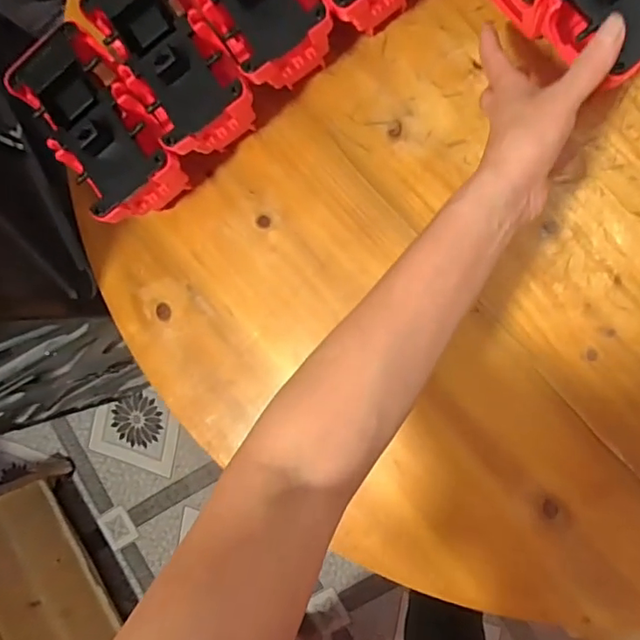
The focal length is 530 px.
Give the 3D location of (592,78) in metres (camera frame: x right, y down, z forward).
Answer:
(0.169, -0.151, 0.312)

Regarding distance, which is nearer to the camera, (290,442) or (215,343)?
(290,442)

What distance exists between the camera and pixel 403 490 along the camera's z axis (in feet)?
1.54

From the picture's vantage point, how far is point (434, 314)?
0.30 metres

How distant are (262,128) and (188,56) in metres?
0.10

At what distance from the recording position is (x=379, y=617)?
47.51 inches

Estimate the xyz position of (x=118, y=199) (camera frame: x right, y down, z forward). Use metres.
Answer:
(-0.162, -0.098, 0.445)

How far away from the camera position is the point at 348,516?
1.572 feet

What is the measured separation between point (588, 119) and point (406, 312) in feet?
0.89

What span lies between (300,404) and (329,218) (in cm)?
24.7

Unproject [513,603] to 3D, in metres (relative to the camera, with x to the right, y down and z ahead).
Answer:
(0.168, 0.246, 0.451)

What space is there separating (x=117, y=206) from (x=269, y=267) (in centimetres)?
13.6

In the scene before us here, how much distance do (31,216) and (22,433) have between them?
999 millimetres

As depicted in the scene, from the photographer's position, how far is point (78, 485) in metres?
1.38

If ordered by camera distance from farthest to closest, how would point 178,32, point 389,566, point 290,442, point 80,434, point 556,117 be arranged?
1. point 80,434
2. point 389,566
3. point 178,32
4. point 556,117
5. point 290,442

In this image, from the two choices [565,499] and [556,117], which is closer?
[556,117]

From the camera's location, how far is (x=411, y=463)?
18.46 inches

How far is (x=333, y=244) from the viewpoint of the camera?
0.48 meters

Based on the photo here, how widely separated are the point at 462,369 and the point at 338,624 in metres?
1.00

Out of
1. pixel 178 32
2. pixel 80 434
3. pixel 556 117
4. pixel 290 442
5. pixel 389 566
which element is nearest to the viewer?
pixel 290 442

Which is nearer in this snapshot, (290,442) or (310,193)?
(290,442)

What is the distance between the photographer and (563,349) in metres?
0.43

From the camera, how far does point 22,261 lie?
51.4 centimetres
